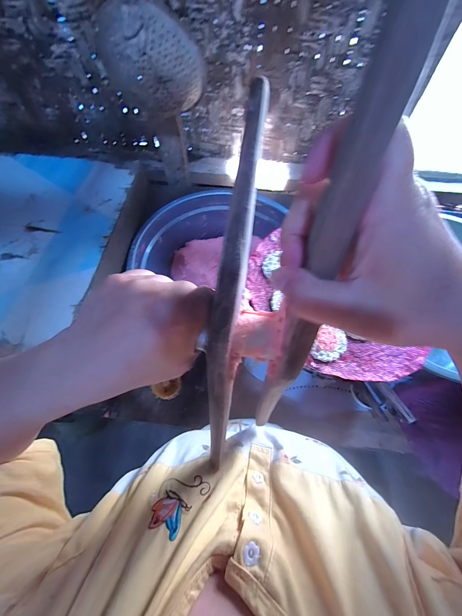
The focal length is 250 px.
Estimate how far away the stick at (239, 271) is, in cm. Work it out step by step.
Edges: (261, 76), (211, 466)
Actual size ≈ 27.0 cm
Size in the image = sqrt((261 - 211)^2 + (466 - 76)^2) = 393 px
Depth = focal length * actual size / size in the image = 250 * 27.0 / 393 = 17.2 cm
